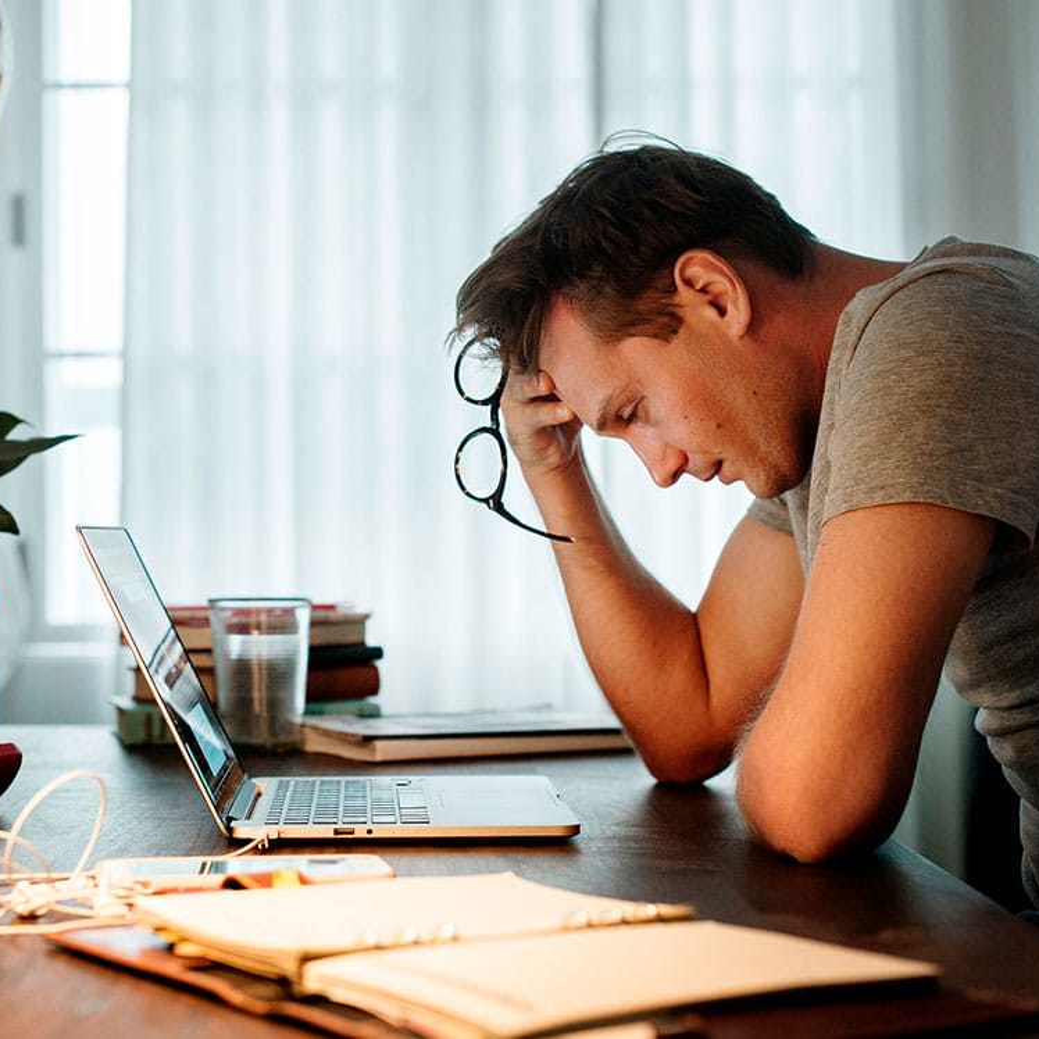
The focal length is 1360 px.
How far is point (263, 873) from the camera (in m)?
0.815
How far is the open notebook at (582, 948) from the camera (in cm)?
58.2
